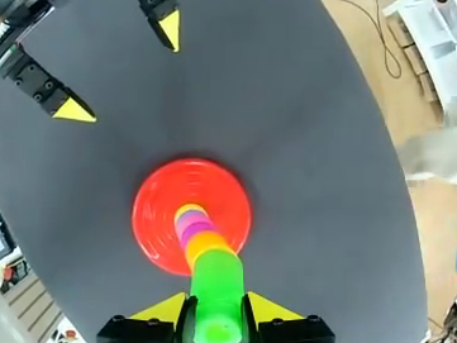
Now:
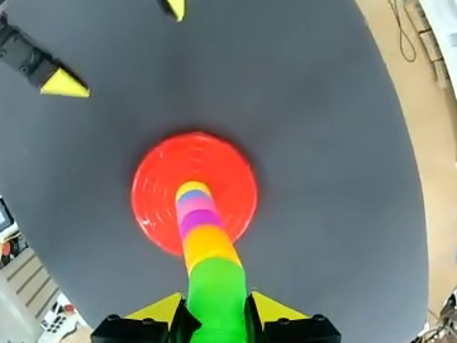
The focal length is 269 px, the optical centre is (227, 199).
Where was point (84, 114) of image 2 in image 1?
[86, 140]
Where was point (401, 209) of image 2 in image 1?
[392, 220]
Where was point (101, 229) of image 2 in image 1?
[104, 252]
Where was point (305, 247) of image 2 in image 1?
[301, 263]
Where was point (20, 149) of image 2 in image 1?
[24, 175]
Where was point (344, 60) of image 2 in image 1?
[328, 82]
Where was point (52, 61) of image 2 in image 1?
[64, 89]
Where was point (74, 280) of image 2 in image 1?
[77, 302]
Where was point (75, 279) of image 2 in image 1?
[78, 301]
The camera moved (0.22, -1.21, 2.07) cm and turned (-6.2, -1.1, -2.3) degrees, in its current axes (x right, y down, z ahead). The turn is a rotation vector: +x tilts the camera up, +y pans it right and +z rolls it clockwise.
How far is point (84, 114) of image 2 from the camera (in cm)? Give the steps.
Same point in image 1: (86, 140)
Lens distortion: too large to triangulate
Estimated depth: about 32.4 cm
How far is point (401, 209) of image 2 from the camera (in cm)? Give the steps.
Same point in image 1: (392, 220)
Lens distortion: too large to triangulate
Estimated depth: about 42.1 cm
